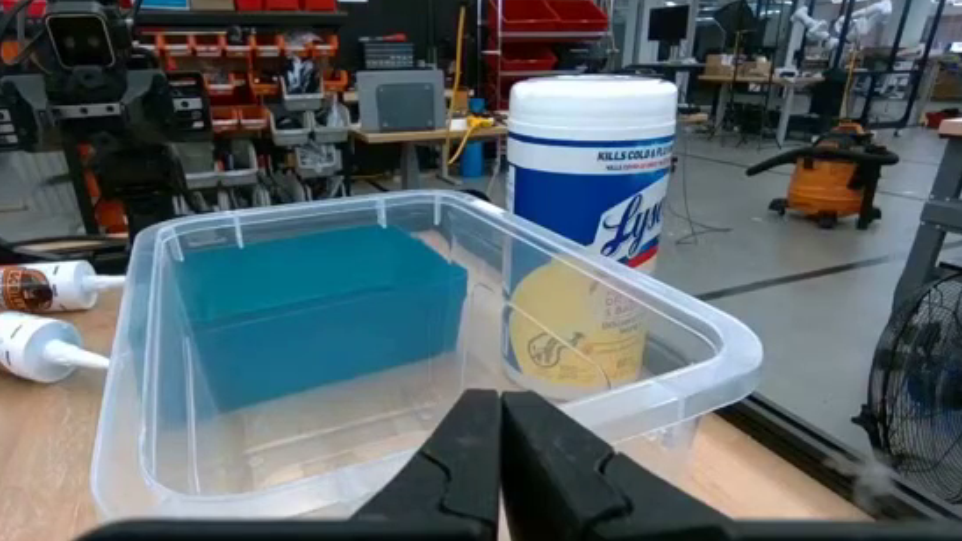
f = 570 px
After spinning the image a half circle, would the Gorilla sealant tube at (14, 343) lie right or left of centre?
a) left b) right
b)
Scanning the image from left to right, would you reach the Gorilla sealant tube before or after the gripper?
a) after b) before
b)
